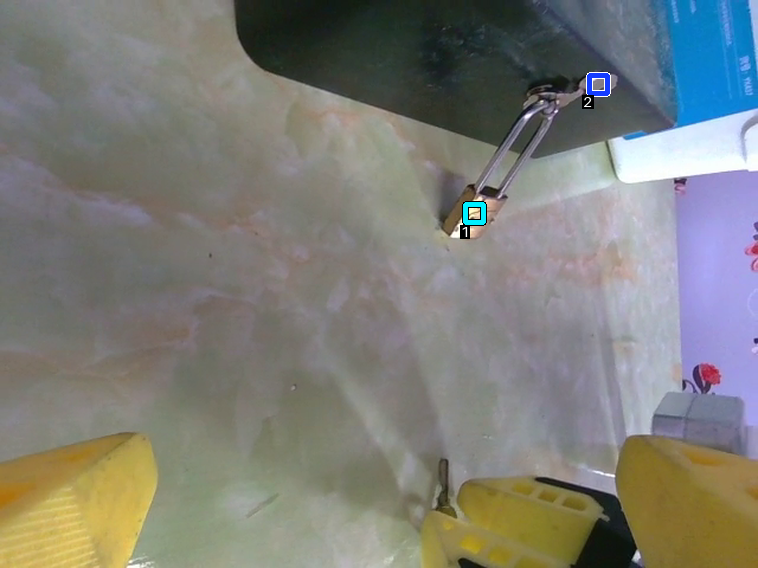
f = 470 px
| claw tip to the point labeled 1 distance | 0.15 m |
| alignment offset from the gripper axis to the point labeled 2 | right: 0.09 m, up: 0.05 m |
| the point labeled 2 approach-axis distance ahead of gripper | 0.14 m |
